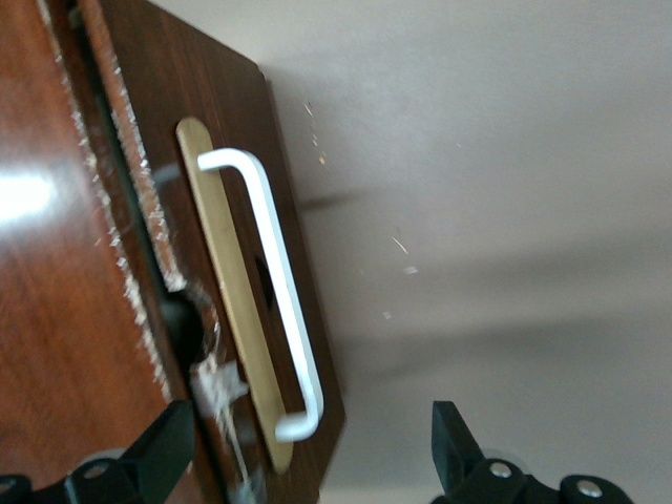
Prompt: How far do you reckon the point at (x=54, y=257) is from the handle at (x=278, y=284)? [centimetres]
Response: 10.4 centimetres

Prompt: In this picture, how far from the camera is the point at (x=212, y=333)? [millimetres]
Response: 202 millimetres

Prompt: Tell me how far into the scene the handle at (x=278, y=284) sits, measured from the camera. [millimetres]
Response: 216 millimetres

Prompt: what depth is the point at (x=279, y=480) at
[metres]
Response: 0.238 metres

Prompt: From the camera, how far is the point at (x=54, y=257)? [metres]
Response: 0.182 metres

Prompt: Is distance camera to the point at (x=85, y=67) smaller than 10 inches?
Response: Yes

